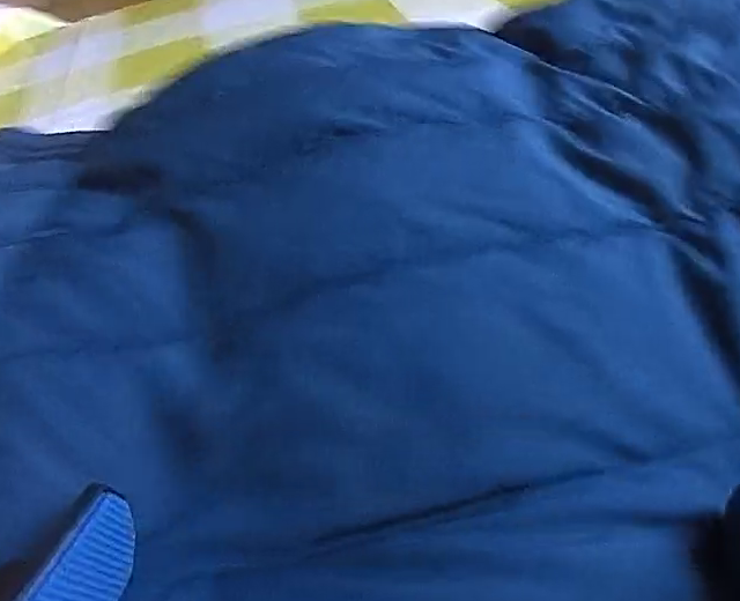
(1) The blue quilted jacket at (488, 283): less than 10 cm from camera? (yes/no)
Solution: no
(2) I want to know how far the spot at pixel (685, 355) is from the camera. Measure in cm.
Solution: 12.1 cm
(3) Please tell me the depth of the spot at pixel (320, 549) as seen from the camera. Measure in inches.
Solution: 4.3 in
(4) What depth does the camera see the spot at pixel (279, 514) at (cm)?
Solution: 11.3 cm
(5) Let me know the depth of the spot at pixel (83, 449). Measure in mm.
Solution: 125 mm
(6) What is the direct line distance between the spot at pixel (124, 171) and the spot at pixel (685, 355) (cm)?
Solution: 15.2 cm
